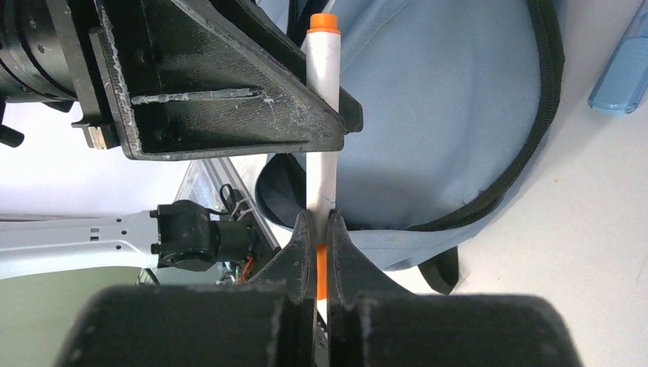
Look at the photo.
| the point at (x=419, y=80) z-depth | 0.26 metres |
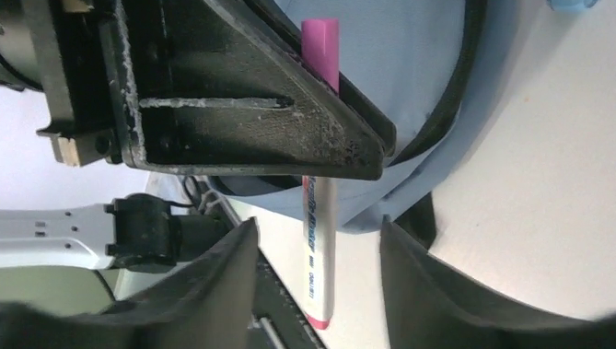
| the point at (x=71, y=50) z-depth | 0.12 metres |
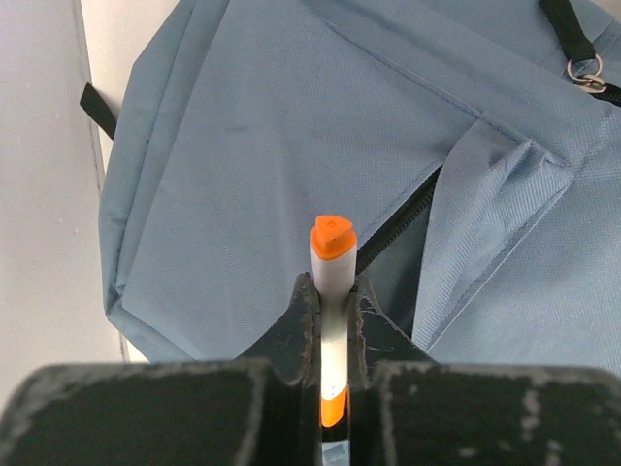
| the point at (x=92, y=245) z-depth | 0.47 metres |
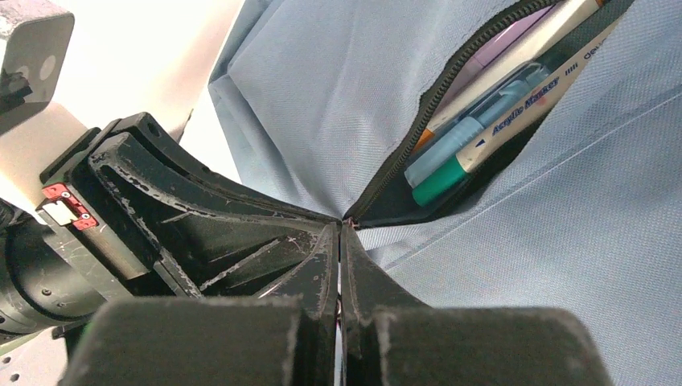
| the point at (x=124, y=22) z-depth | 0.42 metres |
